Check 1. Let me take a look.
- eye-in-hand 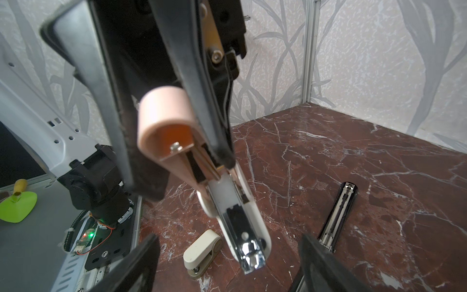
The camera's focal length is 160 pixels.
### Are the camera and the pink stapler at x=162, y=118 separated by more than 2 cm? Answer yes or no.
yes

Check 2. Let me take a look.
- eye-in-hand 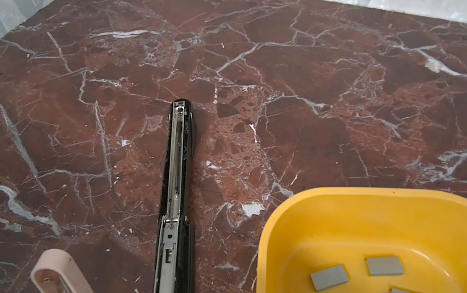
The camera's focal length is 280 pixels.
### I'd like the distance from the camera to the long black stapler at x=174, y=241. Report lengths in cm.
23.1

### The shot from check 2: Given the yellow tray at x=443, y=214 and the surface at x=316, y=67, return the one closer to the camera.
yellow tray at x=443, y=214

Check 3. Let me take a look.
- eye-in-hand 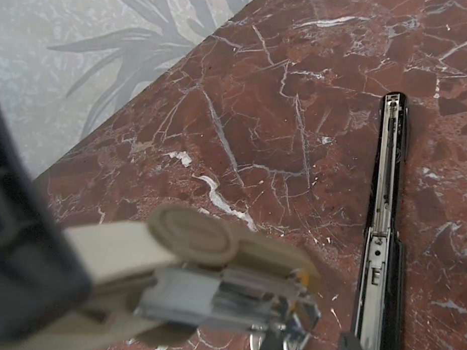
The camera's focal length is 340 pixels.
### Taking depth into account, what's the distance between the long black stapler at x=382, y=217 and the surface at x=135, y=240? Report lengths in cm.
20.9

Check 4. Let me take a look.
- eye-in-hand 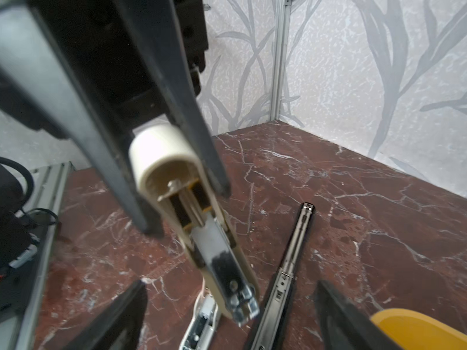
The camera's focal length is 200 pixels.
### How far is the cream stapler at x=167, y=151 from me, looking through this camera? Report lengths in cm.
5.8

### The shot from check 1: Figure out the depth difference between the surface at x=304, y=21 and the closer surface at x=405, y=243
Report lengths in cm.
40.3

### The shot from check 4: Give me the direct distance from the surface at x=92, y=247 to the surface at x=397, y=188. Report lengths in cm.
59.3

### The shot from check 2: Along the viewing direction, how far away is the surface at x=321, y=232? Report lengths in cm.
23.8

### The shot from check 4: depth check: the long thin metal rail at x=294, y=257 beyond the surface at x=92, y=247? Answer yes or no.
no

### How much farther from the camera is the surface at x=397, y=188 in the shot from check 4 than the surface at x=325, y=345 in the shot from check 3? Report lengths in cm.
19.0

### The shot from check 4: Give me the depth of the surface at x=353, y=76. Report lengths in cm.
55.4

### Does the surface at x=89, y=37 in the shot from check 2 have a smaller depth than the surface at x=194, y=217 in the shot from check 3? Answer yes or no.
no

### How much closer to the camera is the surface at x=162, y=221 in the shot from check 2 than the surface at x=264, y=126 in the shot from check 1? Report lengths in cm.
37.5

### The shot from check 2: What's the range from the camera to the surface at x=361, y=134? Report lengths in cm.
31.5

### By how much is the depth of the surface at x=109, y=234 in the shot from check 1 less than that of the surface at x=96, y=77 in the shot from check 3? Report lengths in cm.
31.4

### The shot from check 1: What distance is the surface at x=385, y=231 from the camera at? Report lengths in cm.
26.2

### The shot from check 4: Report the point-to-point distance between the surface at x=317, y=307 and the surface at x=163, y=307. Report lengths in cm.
21.9

